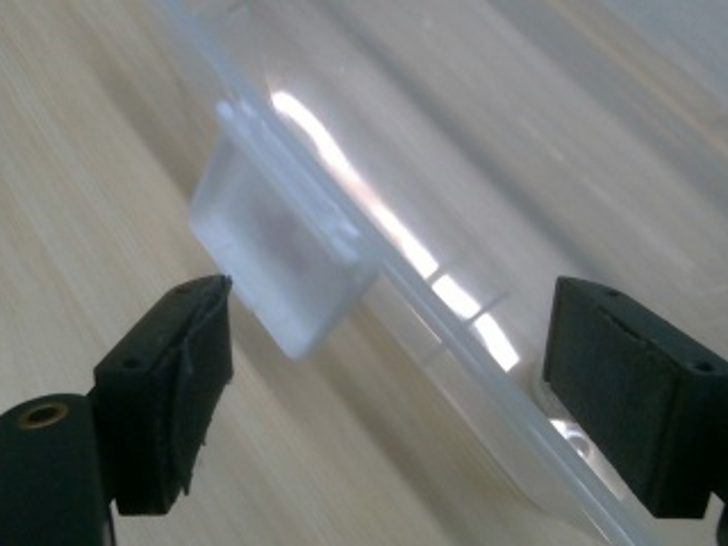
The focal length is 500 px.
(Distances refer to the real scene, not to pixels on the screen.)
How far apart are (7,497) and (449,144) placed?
232 mm

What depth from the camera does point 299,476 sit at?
20.6 cm

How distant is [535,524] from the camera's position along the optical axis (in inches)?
7.99

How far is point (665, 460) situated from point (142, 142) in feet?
0.83

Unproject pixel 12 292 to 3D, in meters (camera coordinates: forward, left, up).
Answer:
(0.227, 0.167, -0.009)

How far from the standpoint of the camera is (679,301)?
22.9cm

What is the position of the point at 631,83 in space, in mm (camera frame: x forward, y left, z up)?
(260, -138, 98)

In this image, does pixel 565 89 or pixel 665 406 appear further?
pixel 565 89

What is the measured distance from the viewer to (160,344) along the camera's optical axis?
0.07 meters

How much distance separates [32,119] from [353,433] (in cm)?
23.0

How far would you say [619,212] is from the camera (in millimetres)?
240

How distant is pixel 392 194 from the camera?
24.2 cm

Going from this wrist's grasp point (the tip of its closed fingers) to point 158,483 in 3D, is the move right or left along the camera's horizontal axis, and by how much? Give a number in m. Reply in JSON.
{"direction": "left", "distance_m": 0.033}

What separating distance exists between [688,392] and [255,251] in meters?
0.13

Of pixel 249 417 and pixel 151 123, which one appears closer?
pixel 249 417

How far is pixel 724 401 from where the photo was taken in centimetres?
6.9

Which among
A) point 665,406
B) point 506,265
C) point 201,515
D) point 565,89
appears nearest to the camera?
point 665,406

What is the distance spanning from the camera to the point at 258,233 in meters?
0.16

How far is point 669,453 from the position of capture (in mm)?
72

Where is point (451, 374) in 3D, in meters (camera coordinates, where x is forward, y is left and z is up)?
(0.219, -0.038, -0.044)

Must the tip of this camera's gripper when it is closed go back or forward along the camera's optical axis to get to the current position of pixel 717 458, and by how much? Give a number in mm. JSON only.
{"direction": "back", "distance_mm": 42}

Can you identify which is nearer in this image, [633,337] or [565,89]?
[633,337]

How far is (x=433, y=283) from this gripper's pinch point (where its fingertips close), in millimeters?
120

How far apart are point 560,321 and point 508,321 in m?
0.13

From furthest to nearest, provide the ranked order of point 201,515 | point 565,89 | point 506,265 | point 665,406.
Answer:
point 565,89 > point 506,265 > point 201,515 > point 665,406

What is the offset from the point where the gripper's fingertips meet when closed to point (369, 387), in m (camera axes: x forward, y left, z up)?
(0.104, 0.002, -0.044)

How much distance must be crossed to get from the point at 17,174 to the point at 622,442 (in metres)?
0.28
